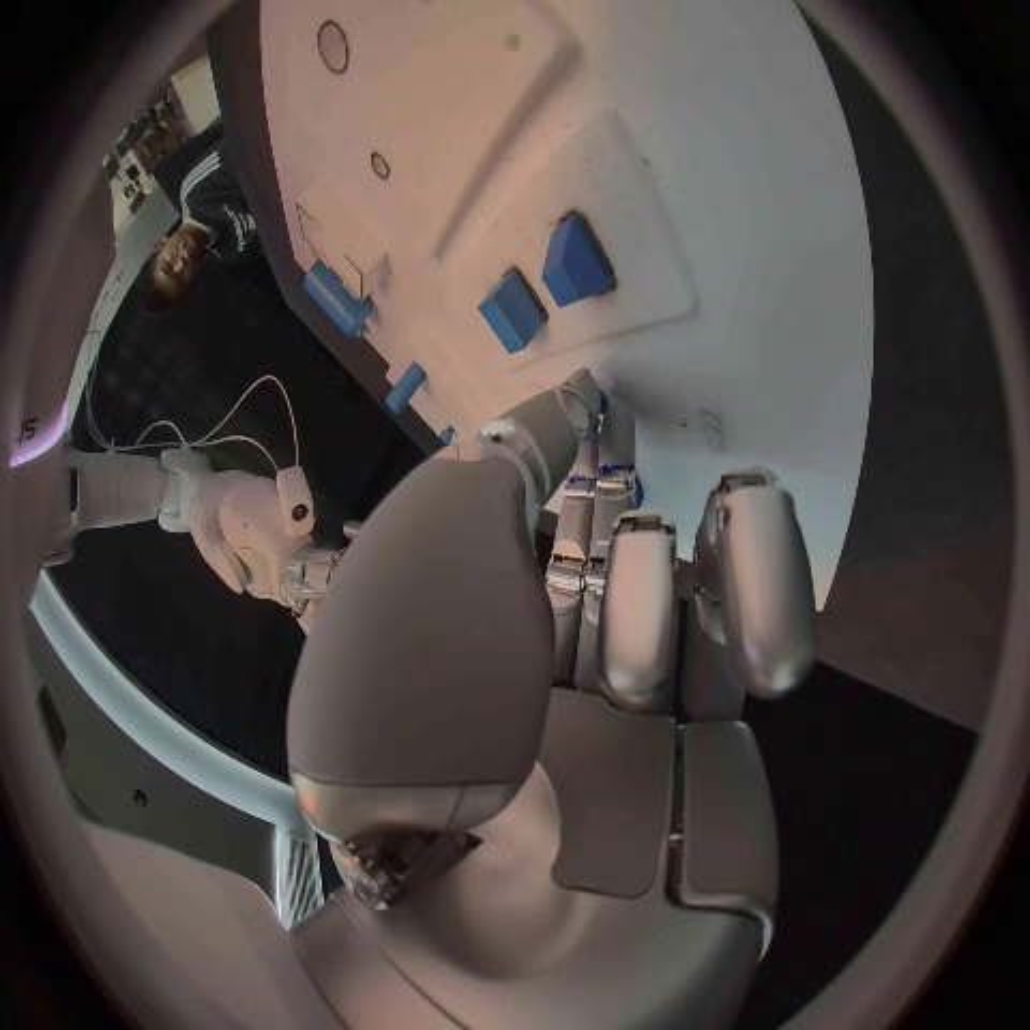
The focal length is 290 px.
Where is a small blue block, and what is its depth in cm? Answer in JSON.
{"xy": [509, 310], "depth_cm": 10.1}
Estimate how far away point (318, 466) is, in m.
0.832
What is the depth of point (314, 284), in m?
0.185
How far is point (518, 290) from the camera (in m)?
0.101
